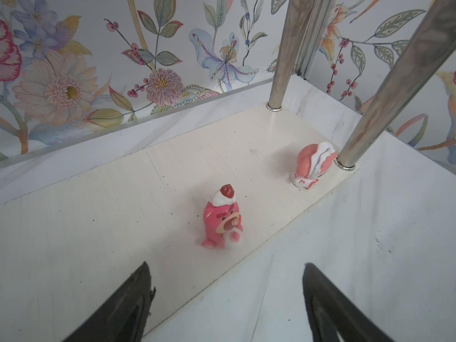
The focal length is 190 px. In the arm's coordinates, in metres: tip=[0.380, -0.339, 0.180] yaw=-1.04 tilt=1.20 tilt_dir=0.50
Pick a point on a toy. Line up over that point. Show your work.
Toy: pixel (221, 211)
Where the gripper would land: (215, 319)
Offset right in the image ≈ 0.000 m
Offset up in the image ≈ 0.064 m
Image right, in the arm's axes = (cos(yaw), sin(yaw)) = (cos(-1.04), sin(-1.04)) = (0.506, -0.862)
Image up, in the arm's axes = (-sin(yaw), cos(yaw)) = (0.862, 0.506)
Move = offset right · image right + offset up · image up = 0.000 · (0.506, -0.862) + 0.064 · (0.862, 0.506) = (0.055, 0.032) m
New position = tip + move = (0.380, -0.339) + (0.055, 0.032) = (0.435, -0.307) m
Distance to move = √(0.055² + 0.032²) = 0.064 m
Lined up already (within 0.02 m)? 0.064 ≥ 0.02, so no
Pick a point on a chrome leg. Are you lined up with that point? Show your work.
Chrome leg: pixel (451, 17)
Where the gripper would land: (215, 319)
Offset right in the image ≈ 0.182 m
Offset up in the image ≈ 0.164 m
Image right, in the arm's axes = (cos(yaw), sin(yaw)) = (cos(-1.04), sin(-1.04)) = (0.506, -0.862)
Image up, in the arm's axes = (-sin(yaw), cos(yaw)) = (0.862, 0.506)
Move = offset right · image right + offset up · image up = 0.182 · (0.506, -0.862) + 0.164 · (0.862, 0.506) = (0.233, -0.074) m
New position = tip + move = (0.380, -0.339) + (0.233, -0.074) = (0.613, -0.413) m
Distance to move = √(0.233² + (-0.074)²) = 0.244 m
Lined up (within 0.02 m)? 0.244 ≥ 0.02, so no
